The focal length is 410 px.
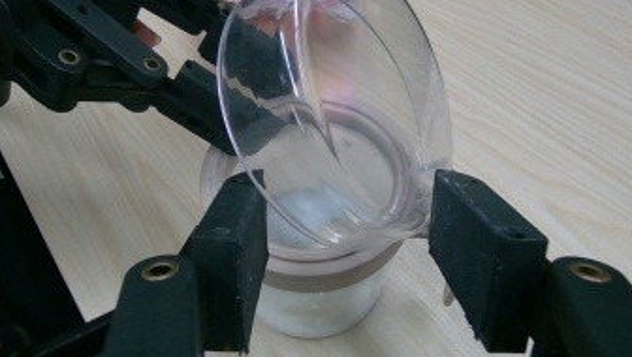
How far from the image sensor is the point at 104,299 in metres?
0.21

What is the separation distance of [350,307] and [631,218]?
18.0 centimetres

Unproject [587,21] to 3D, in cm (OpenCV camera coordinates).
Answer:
(23.1, -13.4, 34.3)

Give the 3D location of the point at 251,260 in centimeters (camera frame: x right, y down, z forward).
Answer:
(-1.2, 1.6, 7.8)

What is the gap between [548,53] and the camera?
0.32 m

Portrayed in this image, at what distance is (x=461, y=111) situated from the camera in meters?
0.29

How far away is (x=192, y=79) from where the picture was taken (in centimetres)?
12.9

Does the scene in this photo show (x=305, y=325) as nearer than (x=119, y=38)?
No

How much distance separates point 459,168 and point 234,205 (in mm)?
210

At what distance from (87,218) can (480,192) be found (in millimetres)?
231

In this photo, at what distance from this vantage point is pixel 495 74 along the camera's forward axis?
308 mm

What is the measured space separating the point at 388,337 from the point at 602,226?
0.14 m

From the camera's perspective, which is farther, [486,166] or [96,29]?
[486,166]

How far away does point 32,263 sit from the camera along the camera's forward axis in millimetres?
326

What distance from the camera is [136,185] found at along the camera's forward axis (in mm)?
254

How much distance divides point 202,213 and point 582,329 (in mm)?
214

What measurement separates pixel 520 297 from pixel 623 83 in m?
0.31

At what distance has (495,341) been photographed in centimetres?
7.5

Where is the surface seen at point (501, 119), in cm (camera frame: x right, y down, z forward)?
(12.9, -4.1, 28.3)

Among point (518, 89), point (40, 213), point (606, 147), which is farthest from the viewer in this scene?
point (518, 89)

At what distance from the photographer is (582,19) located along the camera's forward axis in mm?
346

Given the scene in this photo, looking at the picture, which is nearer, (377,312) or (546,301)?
(546,301)

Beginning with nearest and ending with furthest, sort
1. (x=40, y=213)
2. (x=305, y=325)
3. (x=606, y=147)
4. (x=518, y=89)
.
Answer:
(x=305, y=325)
(x=40, y=213)
(x=606, y=147)
(x=518, y=89)
